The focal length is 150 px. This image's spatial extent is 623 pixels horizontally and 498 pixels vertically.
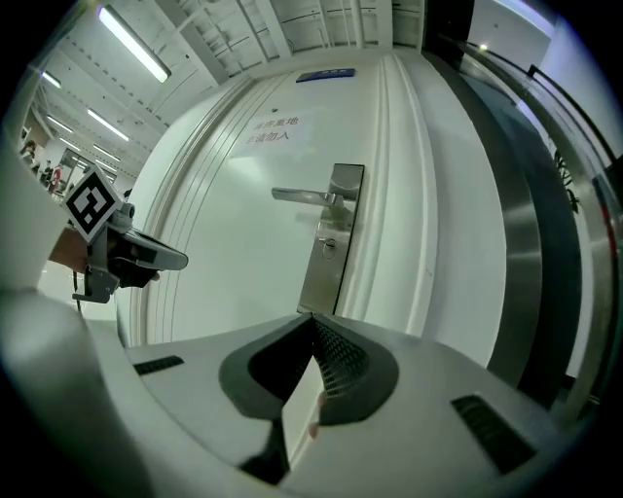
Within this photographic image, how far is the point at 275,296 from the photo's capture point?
29.4 centimetres

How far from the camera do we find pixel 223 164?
45.9 cm

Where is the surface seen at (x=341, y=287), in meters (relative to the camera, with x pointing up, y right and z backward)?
(-0.077, 0.051, -0.261)

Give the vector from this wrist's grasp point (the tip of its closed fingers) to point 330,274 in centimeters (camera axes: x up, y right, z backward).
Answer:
(-0.1, 3.9, -16.3)

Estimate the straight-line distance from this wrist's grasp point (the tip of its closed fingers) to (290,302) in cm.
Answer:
19.2

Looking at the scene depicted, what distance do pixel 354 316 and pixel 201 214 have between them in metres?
0.533

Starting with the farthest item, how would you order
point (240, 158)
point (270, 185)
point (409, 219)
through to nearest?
1. point (240, 158)
2. point (270, 185)
3. point (409, 219)

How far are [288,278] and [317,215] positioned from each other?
5.80 inches

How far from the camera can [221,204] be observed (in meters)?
0.403

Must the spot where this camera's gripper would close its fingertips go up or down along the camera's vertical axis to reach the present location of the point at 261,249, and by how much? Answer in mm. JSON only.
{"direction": "up", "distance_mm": 44}

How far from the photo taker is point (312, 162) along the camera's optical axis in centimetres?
35.1

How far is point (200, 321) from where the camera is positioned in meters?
0.330

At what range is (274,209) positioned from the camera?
0.344m

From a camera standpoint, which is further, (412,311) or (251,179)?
(251,179)

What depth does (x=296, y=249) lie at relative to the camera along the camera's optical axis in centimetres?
30.7

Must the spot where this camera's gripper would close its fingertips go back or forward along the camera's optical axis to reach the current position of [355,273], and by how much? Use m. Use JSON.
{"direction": "forward", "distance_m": 0.144}

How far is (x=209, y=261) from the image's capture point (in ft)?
1.194

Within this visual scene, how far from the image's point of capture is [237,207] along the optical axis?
38.1 cm

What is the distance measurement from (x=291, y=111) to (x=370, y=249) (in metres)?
0.586

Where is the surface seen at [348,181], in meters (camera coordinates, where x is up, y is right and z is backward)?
(0.143, 0.079, -0.307)

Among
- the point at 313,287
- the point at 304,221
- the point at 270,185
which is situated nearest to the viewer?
the point at 313,287

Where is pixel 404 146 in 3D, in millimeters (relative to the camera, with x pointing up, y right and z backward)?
(213, 195, -250)

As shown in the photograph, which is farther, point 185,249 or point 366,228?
point 185,249

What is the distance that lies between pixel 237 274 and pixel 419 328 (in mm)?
378

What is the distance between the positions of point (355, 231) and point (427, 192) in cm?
15.2

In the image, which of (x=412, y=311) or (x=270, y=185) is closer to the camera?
(x=412, y=311)

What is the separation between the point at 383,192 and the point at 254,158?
0.402m
